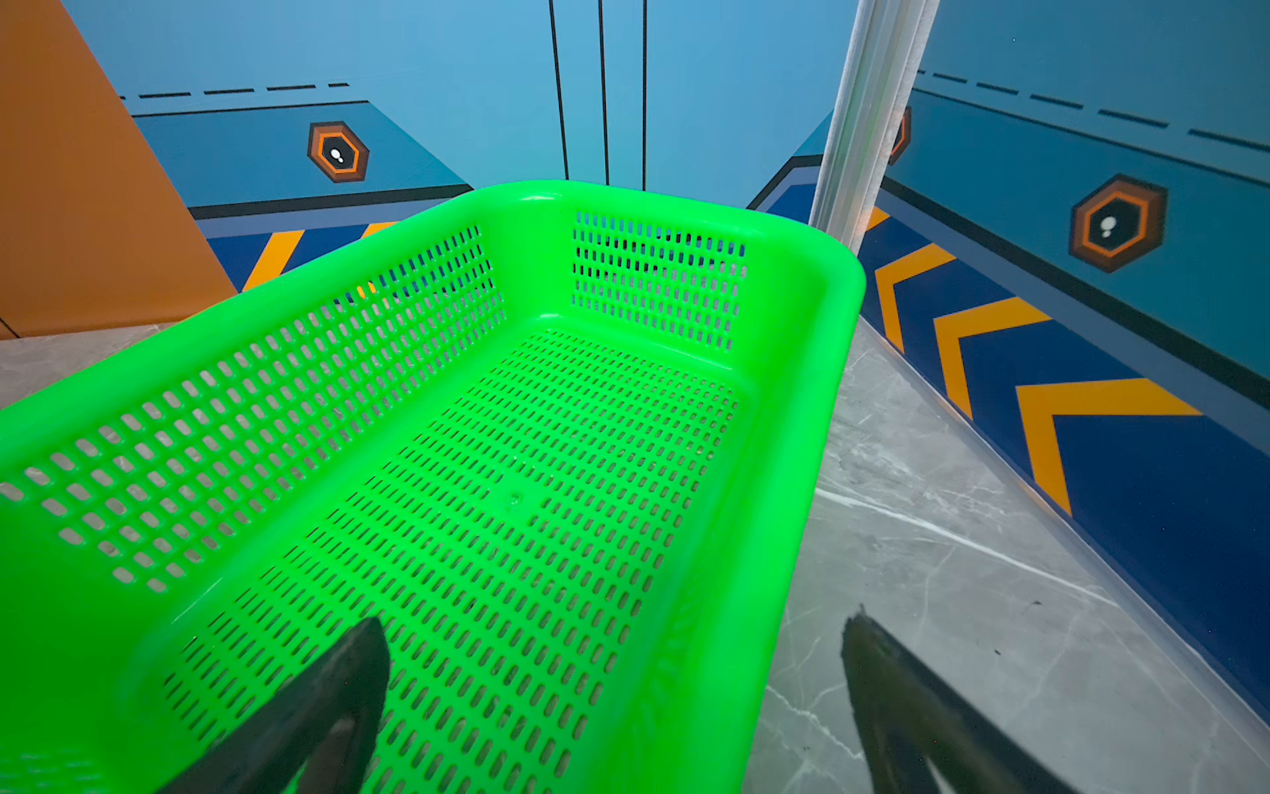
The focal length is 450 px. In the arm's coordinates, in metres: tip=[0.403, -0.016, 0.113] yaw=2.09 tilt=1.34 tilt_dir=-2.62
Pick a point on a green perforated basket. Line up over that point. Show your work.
Green perforated basket: pixel (824, 345)
Spot straight below the gripper: (624, 760)
Offset right in the image: about 0.085 m
Offset up in the image: about 0.107 m
Image right, in the arm's axes = (cos(yaw), sin(yaw)) = (cos(2.09), sin(2.09)) = (-0.496, 0.868)
Image up, in the arm's axes = (-sin(yaw), cos(yaw)) = (-0.868, -0.496)
Move = offset right * image right + offset up * image up = 0.085 * (-0.496, 0.868) + 0.107 * (-0.868, -0.496) = (-0.135, 0.021) m
Target = tip + move = (0.403, -0.016) + (-0.135, 0.021) = (0.268, 0.005) m
Length of the move = sqrt((-0.135)^2 + 0.021^2) = 0.137 m
Lined up to begin with (within 0.02 m)? 0.137 >= 0.02, so no
